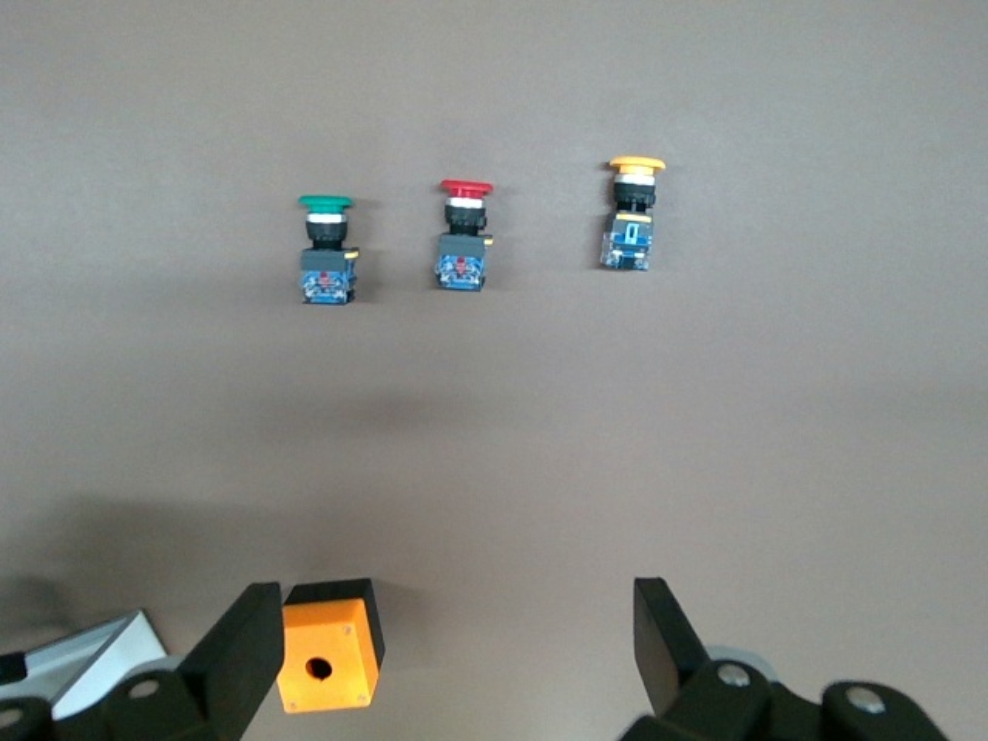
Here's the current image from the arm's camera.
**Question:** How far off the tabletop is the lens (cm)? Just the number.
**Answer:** 46.3

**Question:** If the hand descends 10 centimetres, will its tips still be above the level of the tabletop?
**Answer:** yes

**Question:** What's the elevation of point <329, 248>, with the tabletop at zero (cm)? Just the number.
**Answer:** 2.2

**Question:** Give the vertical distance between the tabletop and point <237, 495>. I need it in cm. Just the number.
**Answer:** 0.0

